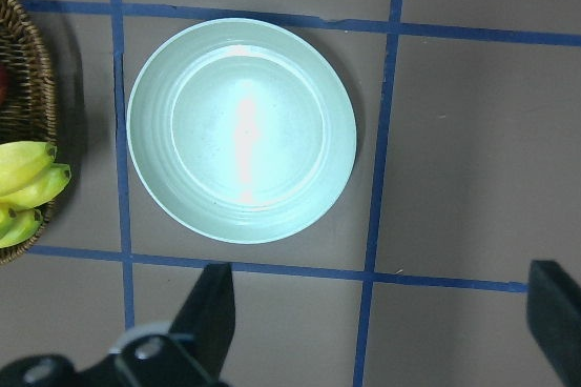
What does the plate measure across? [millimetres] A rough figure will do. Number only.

194

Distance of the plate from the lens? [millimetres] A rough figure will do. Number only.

430

